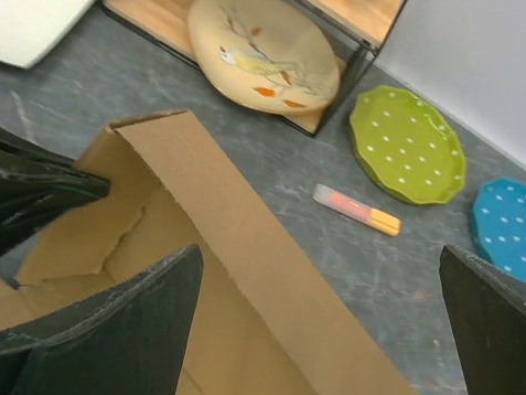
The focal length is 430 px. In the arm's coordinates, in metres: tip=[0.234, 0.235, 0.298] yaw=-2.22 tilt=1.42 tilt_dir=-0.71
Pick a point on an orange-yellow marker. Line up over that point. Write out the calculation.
Orange-yellow marker: pixel (329, 196)
Where the gripper would land: (182, 375)
Error right in the picture ≈ 0.134 m
Error up in the picture ≈ 0.205 m
Picture right, in the arm's axes = (cos(yaw), sin(yaw)) = (cos(-2.22), sin(-2.22)) = (-0.605, -0.797)
Picture up, in the arm's axes = (-sin(yaw), cos(yaw)) = (0.797, -0.605)
Move = error right × picture right + error up × picture up = 0.134 × (-0.605, -0.797) + 0.205 × (0.797, -0.605) = (0.082, -0.231) m
Goal = tip + move = (0.234, 0.235) + (0.082, -0.231) = (0.316, 0.004) m
Length of the move = √(0.082² + (-0.231)²) = 0.245 m
Already lined up (within 0.02 m)? 0.245 ≥ 0.02, so no
